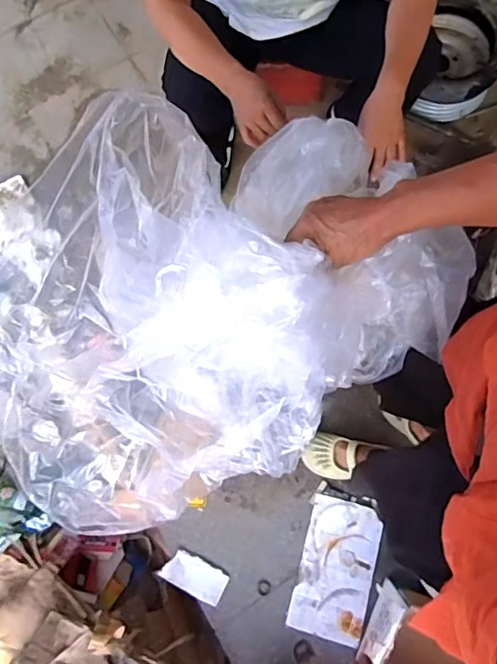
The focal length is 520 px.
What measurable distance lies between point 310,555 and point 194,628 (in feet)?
1.020

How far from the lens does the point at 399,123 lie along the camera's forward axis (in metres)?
0.956

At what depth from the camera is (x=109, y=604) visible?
1.191m

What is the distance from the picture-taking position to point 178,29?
93.4 centimetres

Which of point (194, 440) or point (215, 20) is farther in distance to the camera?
point (215, 20)

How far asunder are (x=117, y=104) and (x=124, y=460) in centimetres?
38.1

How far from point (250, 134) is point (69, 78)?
0.920 meters

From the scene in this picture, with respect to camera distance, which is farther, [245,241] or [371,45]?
[371,45]

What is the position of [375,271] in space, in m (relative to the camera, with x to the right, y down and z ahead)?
(0.127, -0.060, 0.498)

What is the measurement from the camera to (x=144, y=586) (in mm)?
1244

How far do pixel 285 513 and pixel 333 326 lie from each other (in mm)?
888

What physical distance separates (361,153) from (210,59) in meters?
0.489

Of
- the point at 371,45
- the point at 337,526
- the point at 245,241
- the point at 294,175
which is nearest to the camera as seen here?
the point at 245,241

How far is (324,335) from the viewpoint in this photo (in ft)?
1.489

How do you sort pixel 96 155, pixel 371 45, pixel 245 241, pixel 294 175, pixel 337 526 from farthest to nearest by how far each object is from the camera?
pixel 337 526 → pixel 371 45 → pixel 294 175 → pixel 96 155 → pixel 245 241

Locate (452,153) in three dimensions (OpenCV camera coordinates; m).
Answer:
(0.586, -0.510, 1.411)

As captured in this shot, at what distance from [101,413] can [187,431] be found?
125 mm

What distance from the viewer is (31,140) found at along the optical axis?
4.957 ft

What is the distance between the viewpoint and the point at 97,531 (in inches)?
24.83

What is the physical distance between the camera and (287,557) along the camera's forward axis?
4.032ft

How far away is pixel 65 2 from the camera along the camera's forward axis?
5.284 ft

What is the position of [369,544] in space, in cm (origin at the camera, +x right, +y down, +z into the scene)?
(28.4, 48.8, 120.6)
